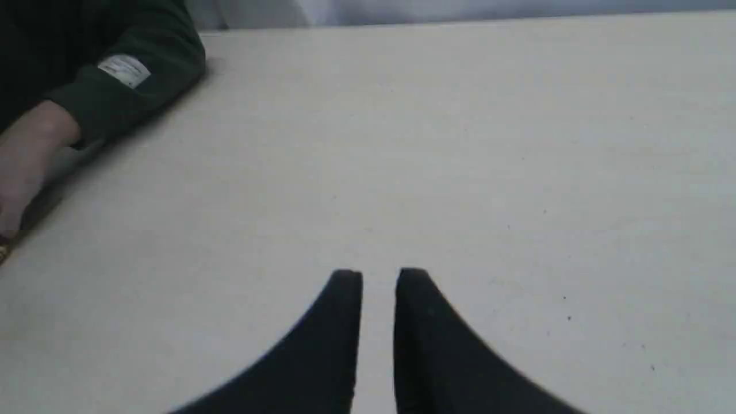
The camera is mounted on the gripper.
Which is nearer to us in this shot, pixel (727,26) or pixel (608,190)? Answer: Pixel (608,190).
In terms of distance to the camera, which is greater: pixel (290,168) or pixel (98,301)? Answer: Pixel (290,168).
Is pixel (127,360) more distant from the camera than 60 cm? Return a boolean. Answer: False
